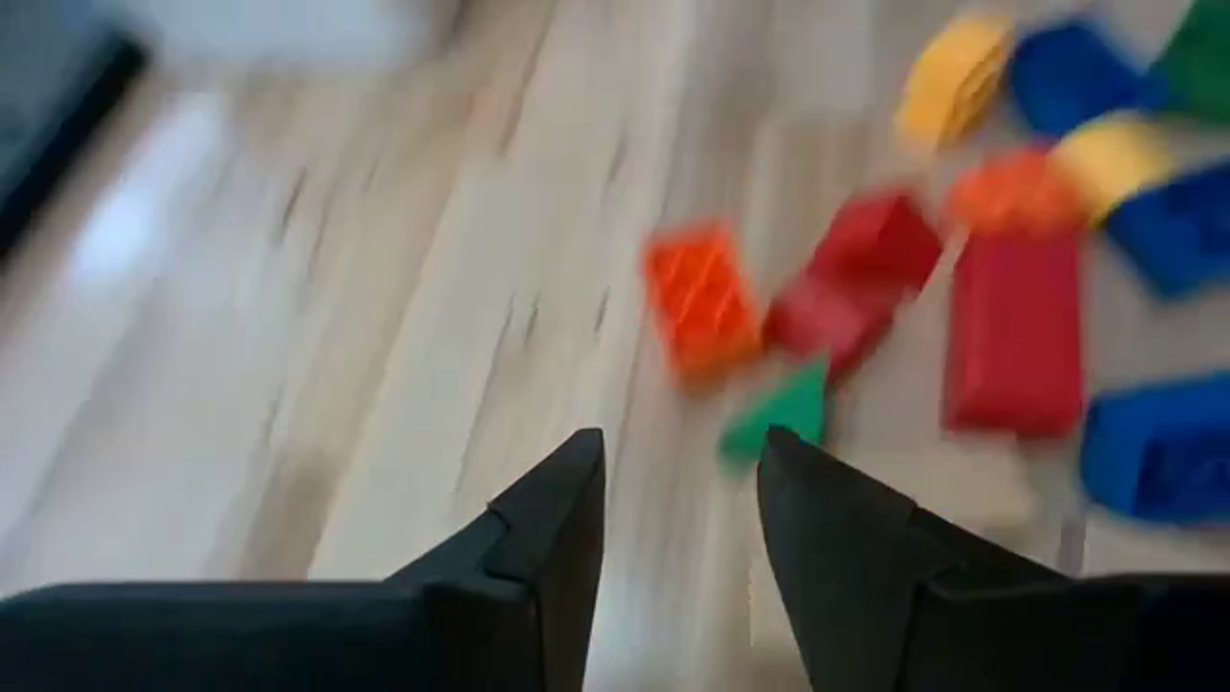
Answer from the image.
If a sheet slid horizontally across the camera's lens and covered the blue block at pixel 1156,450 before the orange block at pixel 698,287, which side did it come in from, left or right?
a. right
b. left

a

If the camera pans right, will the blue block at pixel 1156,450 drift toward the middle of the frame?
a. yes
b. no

a

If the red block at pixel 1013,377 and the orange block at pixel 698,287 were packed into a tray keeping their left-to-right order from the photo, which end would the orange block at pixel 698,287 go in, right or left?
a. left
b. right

a

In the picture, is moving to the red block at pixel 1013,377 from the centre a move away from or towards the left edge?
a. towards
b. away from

b

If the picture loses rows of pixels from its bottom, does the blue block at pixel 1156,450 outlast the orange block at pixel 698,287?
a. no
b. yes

a

